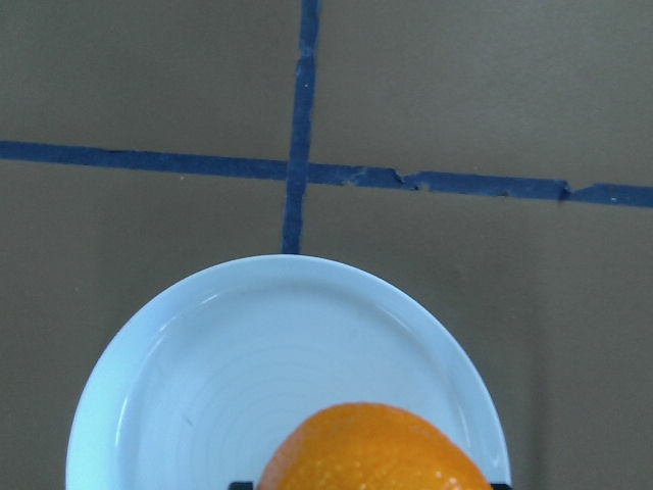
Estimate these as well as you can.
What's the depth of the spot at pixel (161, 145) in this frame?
Its depth is about 23.7 centimeters.
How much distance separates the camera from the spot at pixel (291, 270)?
20.9 centimeters from the camera.
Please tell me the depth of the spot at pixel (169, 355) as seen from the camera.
It's about 21.9 centimeters away.
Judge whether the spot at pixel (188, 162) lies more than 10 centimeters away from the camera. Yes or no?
Yes.
